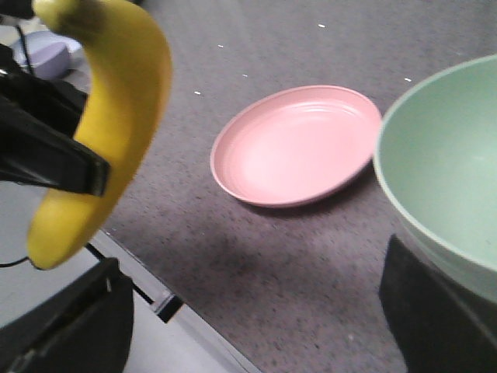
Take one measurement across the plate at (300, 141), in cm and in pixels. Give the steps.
True size ~ 19.0 cm
Edges: (215, 179), (379, 113)
Size in the image = sqrt((379 - 215)**2 + (179 - 113)**2) = 177 px
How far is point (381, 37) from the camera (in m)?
0.576
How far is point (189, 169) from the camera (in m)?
0.499
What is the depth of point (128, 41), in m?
0.166
